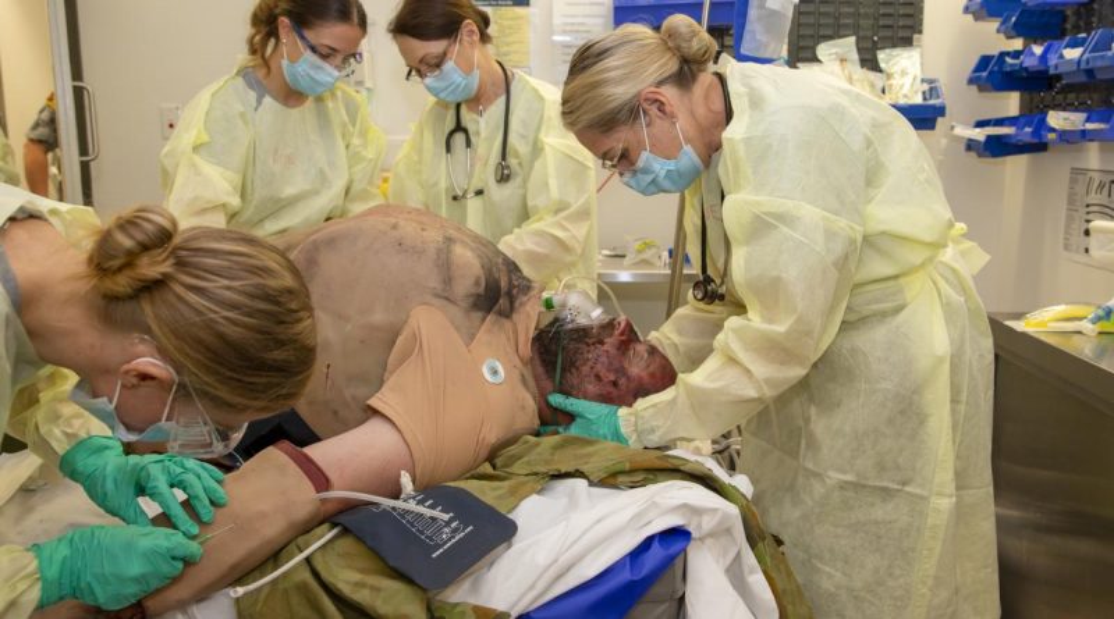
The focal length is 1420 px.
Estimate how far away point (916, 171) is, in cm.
182.8
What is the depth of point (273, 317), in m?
1.472
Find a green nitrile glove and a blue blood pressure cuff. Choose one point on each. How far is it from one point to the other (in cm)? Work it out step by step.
Green nitrile glove: at (110, 564), depth ≈ 144.8 cm
Blue blood pressure cuff: at (430, 534), depth ≈ 151.9 cm
Gap across the image ≈ 32.2 cm
Depth gap = 151.9 − 144.8 = 7.1 cm
Total distance = √(gap across the image² + depth gap²) = √(32.2² + 7.1²) = 33.0 cm
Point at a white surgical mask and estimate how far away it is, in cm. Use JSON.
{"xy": [113, 417], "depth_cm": 155.5}
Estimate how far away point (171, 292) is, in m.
1.452
